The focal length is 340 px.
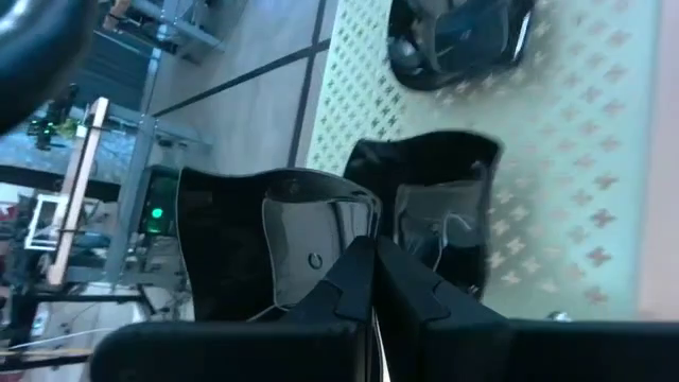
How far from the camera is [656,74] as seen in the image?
0.139 metres

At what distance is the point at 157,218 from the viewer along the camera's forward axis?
254.2cm

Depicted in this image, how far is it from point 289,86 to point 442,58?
225.0cm

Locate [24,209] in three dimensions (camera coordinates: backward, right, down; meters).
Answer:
(-2.263, -2.107, 0.099)

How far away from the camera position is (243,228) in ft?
0.429

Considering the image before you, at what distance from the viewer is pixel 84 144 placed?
94.65 inches

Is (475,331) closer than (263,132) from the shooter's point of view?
Yes

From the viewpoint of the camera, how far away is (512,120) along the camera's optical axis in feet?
0.571

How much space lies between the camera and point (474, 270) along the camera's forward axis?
0.154 meters

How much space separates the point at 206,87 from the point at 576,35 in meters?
3.685

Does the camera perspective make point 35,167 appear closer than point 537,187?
No

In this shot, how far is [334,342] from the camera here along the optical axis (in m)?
0.035

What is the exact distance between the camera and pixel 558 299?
14.4cm

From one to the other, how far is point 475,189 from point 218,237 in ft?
0.392

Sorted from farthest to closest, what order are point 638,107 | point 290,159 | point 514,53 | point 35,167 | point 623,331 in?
point 35,167 → point 290,159 → point 514,53 → point 638,107 → point 623,331

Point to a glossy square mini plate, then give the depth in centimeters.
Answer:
(265, 244), 13.2 centimeters

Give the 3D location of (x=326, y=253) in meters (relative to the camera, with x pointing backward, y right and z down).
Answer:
(-0.130, -0.006, 0.022)

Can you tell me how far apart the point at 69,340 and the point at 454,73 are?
12.564ft
